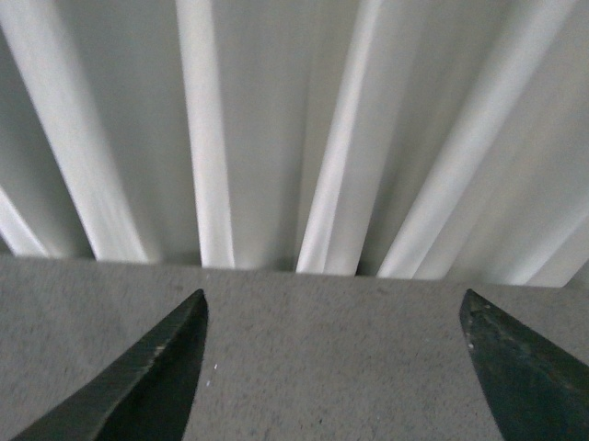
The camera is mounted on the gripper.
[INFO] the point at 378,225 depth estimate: 50.3cm
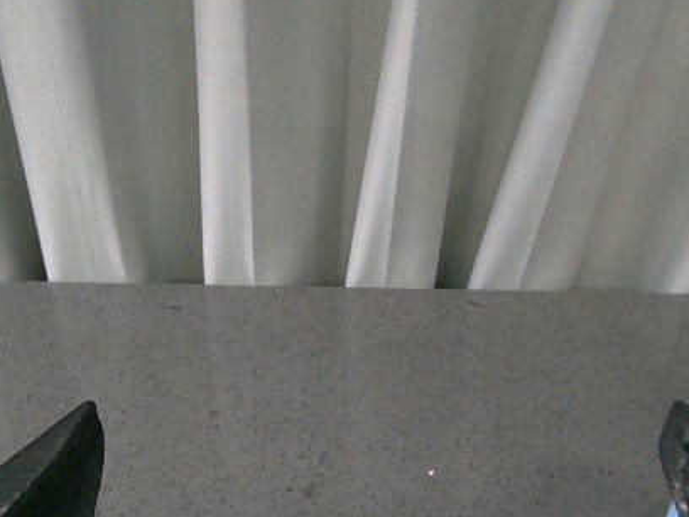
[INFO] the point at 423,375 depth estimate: 54.5cm
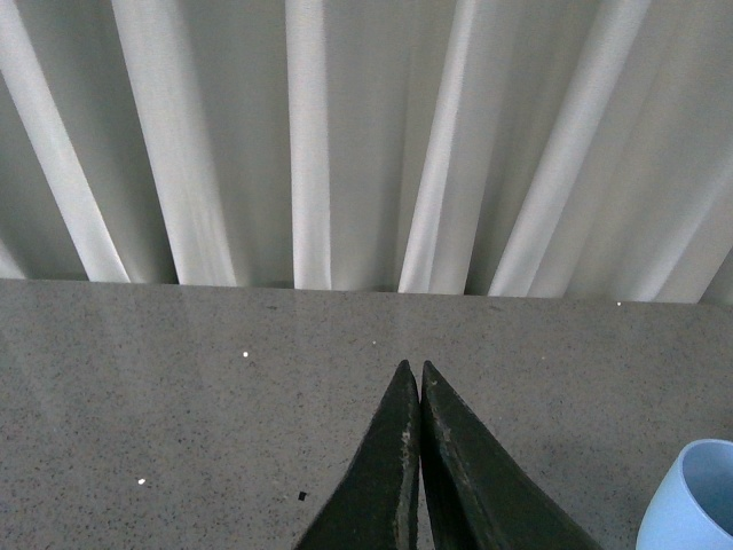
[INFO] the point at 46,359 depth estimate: 48.2cm
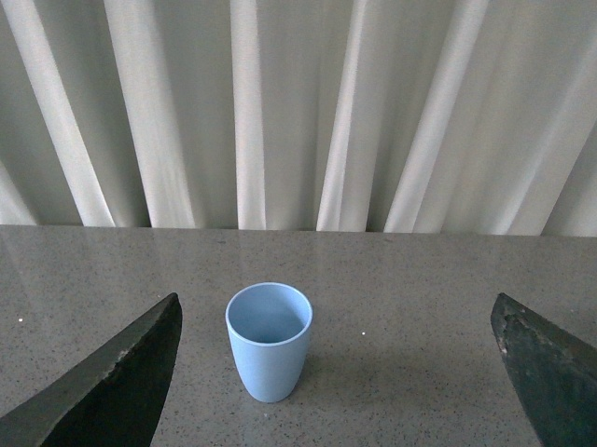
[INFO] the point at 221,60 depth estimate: 52.2cm
